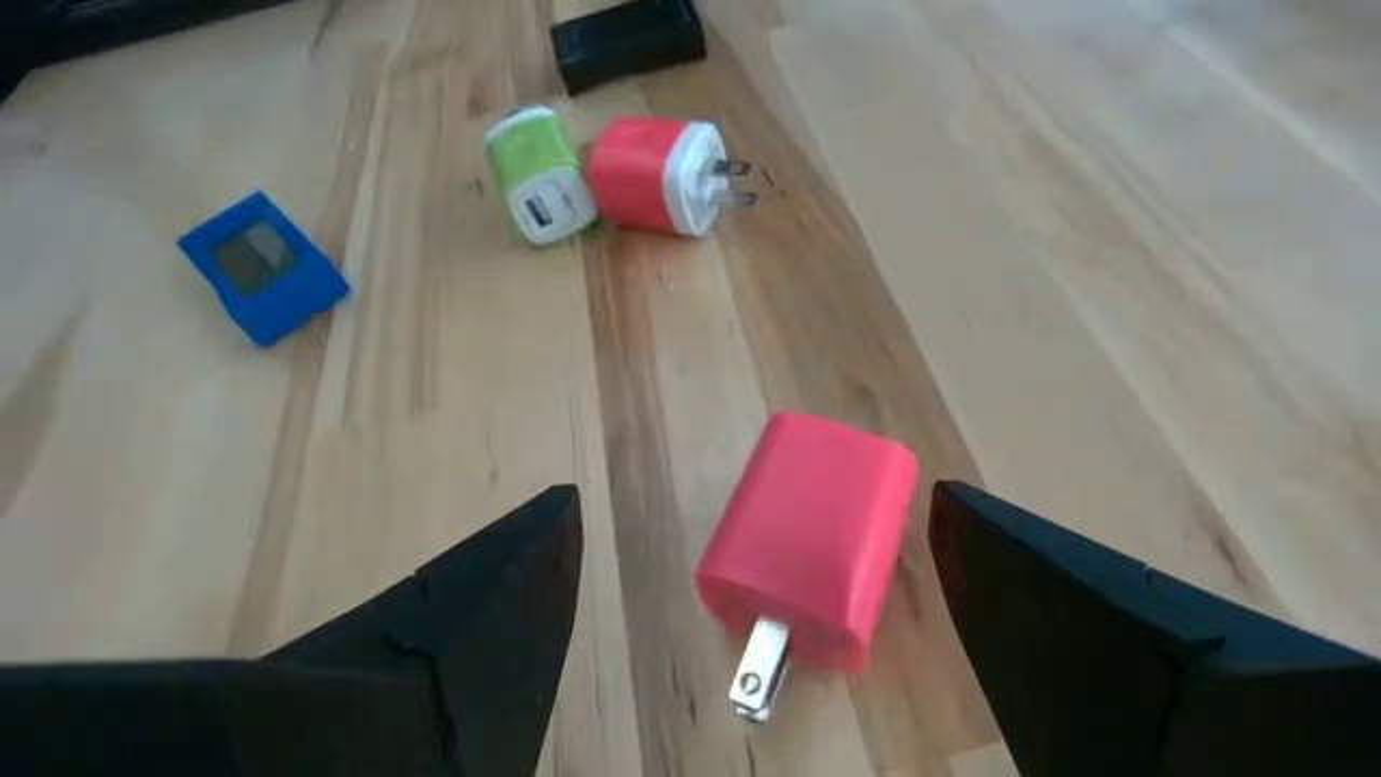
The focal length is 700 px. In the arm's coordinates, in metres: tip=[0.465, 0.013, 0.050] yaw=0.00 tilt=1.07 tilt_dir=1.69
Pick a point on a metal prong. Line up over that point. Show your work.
Metal prong: at (760, 676)
Going straight down, the gripper lands at: (786, 558)
Offset right in the image ≈ -0.007 m
Offset up in the image ≈ -0.016 m
Image right, in the arm's axes = (cos(yaw), sin(yaw)) = (cos(0.00), sin(0.00)) = (1.000, 0.000)
Image up, in the arm's axes = (-sin(yaw), cos(yaw)) = (0.000, 1.000)
Move = offset right × image right + offset up × image up = -0.007 × (1.000, 0.000) + (-0.016) × (0.000, 1.000) = (-0.007, -0.016) m
Goal = tip + move = (0.465, 0.013) + (-0.007, -0.016) = (0.458, -0.003) m
Distance to move = √((-0.007)² + (-0.016)²) = 0.017 m
Lined up before the move (within 0.02 m)? 0.017 < 0.02, so yes
